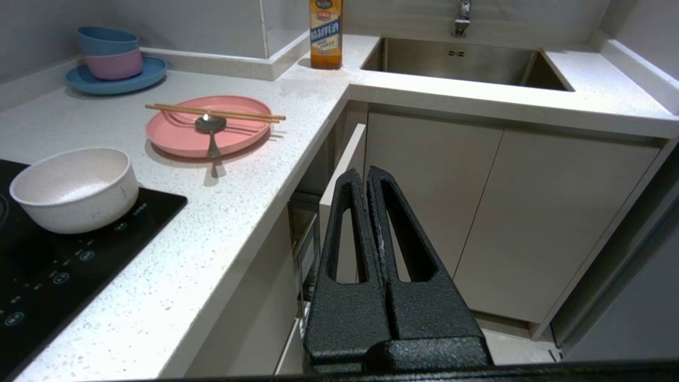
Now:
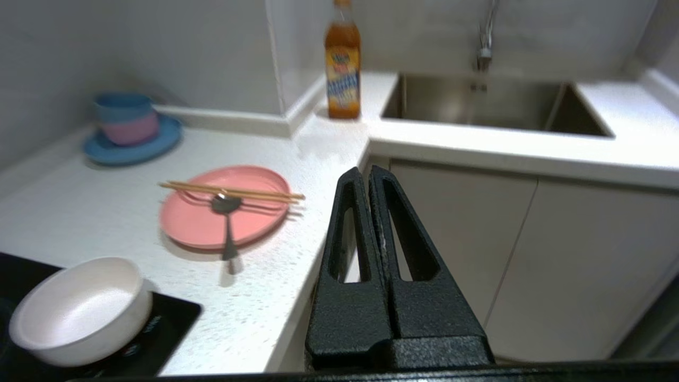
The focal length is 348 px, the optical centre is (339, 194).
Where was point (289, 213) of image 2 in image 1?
[271, 135]
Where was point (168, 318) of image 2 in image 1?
[155, 205]
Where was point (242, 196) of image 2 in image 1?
[225, 116]
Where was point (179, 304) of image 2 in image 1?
[164, 195]
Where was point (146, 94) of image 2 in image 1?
[132, 33]
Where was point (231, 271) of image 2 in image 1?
[214, 175]
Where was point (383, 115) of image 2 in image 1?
[363, 68]
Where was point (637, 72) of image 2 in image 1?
[600, 41]
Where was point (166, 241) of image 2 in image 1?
[152, 153]
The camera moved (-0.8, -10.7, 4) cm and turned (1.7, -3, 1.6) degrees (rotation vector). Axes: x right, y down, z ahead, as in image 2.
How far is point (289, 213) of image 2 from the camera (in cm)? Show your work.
Same point in image 1: (271, 135)
Lens distortion: small
With the camera's turn undone = (271, 135) rotated by (-1.7, 3, -1.6) degrees = (289, 148)
Parallax in y = 148 - 213 = -65 px
Pixels from centre = 148 - 194 = -46 px
Depth = (focal length * move down - pixels from centre * move ahead) / parallax = (348 * (-10.7) - (-46) * 4) / (-65) = (-3723.6 - (-184)) / (-65) = -3539.6 / (-65) = 54.5 cm
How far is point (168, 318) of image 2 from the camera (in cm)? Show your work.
Same point in image 1: (155, 205)
Lens distortion: small
With the camera's turn undone = (155, 205) rotated by (-1.7, 3, -1.6) degrees = (178, 220)
Parallax in y = 220 - 318 = -98 px
Pixels from centre = 220 - 194 = 26 px
Depth = (focal length * move down - pixels from centre * move ahead) / parallax = (348 * (-10.7) - 26 * 4) / (-98) = (-3723.6 - 104) / (-98) = -3827.6 / (-98) = 39.1 cm
